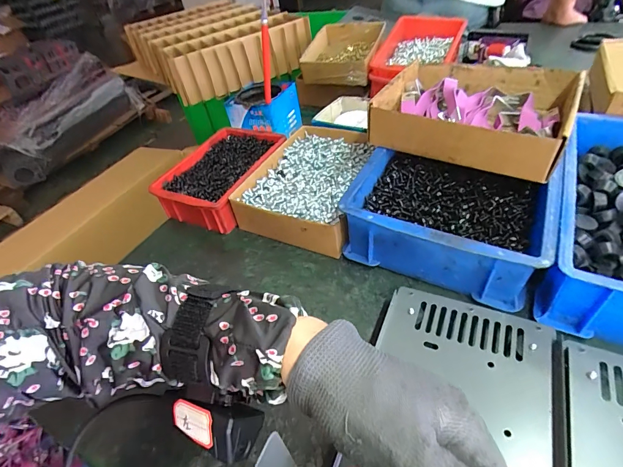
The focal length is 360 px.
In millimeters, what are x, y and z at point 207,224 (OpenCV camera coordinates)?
(-147, -13, 505)

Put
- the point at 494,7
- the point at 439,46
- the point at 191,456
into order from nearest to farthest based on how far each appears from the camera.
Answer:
the point at 191,456 → the point at 439,46 → the point at 494,7

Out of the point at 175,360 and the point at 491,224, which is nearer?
the point at 175,360

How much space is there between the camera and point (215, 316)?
21.3 cm

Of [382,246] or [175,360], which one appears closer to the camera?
[175,360]

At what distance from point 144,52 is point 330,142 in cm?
73.0

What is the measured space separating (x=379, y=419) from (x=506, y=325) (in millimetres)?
247

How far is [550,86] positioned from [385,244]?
0.335 m

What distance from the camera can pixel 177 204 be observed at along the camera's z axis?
0.498 m

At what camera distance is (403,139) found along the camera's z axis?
43.6cm

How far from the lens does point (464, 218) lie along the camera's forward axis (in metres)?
0.426

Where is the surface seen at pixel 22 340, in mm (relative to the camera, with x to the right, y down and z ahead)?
(-170, 63, 210)

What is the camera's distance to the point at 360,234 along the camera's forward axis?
396 mm

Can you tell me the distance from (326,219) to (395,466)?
30.4cm

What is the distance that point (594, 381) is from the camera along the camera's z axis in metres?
0.297

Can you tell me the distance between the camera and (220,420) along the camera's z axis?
219 mm

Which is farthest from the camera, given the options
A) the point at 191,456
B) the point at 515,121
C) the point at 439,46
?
the point at 439,46

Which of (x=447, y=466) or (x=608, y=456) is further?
(x=608, y=456)

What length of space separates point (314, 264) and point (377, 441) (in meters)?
0.299

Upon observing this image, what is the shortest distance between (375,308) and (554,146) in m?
0.244

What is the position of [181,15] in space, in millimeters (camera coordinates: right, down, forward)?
(-361, -605, 989)

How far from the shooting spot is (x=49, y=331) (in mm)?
226

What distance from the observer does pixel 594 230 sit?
0.390m
